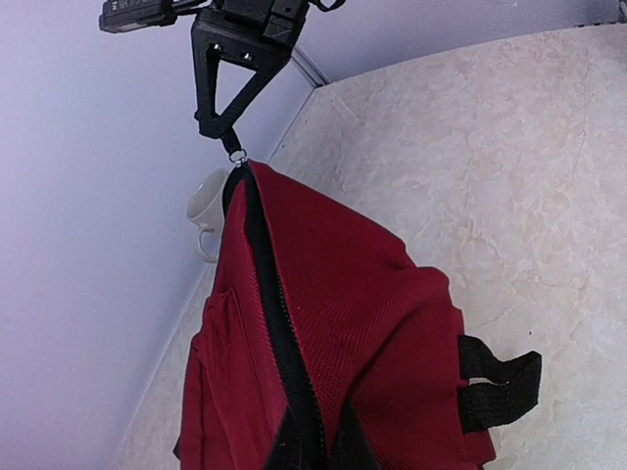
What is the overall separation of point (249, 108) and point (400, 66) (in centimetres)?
34.7

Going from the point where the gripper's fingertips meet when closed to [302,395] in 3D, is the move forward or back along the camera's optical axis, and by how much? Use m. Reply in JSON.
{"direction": "back", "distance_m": 0.018}

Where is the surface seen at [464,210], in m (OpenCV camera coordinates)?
(0.164, -0.028, 0.354)

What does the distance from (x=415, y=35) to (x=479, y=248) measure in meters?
0.522

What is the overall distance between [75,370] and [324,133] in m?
0.673

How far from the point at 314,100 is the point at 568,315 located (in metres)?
0.696

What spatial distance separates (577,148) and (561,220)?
0.095 meters

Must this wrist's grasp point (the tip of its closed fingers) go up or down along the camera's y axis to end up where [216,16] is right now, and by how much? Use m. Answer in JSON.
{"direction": "up", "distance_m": 0.189}

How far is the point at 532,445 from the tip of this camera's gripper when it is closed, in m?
0.220

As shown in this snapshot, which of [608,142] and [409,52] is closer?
[608,142]

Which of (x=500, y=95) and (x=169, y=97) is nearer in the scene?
(x=500, y=95)

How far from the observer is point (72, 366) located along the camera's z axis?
0.516 metres

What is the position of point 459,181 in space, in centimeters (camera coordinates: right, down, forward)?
(17.1, -6.3, 37.9)

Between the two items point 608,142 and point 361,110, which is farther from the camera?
point 361,110

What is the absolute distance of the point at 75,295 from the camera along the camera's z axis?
52.6 cm

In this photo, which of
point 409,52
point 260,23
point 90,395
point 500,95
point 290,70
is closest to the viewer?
point 260,23

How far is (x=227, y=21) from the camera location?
0.185m

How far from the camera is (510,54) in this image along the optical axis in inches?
16.79

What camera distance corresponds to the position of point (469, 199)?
0.357 metres

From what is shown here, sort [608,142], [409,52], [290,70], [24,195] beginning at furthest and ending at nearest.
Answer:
[290,70]
[409,52]
[24,195]
[608,142]

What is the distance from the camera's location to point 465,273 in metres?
0.316

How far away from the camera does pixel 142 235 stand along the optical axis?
608 mm

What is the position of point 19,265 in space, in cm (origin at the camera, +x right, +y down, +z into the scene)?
(-52.1, 5.3, 45.3)

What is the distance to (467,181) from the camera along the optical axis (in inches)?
14.58

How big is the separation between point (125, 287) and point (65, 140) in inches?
11.82

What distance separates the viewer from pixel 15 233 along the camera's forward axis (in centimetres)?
44.7

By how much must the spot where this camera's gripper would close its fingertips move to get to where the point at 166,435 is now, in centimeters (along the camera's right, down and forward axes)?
(-25.0, 28.3, 38.2)
